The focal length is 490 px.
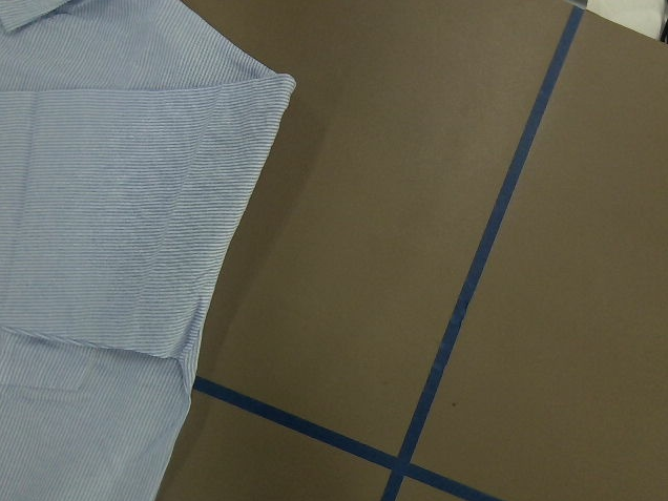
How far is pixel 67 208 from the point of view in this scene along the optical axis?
14.32 inches

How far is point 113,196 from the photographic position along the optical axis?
1.212ft

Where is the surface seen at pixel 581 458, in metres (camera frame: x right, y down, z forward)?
(0.186, 0.157, 0.364)

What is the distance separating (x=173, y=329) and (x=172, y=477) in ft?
0.353

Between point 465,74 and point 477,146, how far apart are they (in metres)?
0.061

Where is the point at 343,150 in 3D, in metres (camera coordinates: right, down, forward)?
(0.008, -0.079, 0.383)

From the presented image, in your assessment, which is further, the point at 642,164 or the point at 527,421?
the point at 642,164

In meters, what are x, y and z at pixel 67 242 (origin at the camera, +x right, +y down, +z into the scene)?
(-0.197, -0.006, 0.360)

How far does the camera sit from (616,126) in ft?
1.290

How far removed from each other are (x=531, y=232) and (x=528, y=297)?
0.051m

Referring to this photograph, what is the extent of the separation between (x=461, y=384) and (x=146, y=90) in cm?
33.3

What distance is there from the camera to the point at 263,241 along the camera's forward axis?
374 mm

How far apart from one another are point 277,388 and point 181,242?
0.129 metres

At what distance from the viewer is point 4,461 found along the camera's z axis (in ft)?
1.114

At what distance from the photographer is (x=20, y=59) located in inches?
14.94

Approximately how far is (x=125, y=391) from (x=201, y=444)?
2.66 inches

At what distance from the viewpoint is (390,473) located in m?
0.357

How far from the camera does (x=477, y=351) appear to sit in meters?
0.370

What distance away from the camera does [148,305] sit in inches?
13.89

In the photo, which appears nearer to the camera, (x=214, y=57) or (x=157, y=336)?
(x=157, y=336)
